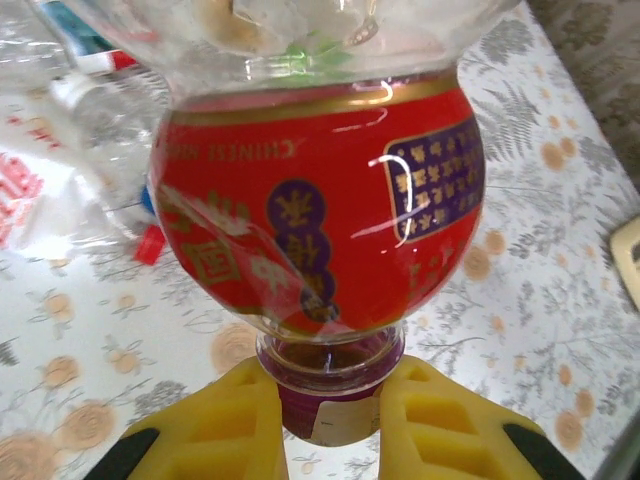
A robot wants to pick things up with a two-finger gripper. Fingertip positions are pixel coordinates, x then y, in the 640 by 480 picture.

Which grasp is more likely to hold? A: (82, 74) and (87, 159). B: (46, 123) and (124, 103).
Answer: B

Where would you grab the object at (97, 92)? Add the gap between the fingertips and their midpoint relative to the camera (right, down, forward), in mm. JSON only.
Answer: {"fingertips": [[42, 120], [128, 111]], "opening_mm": 56, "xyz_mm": [-173, -91, 282]}

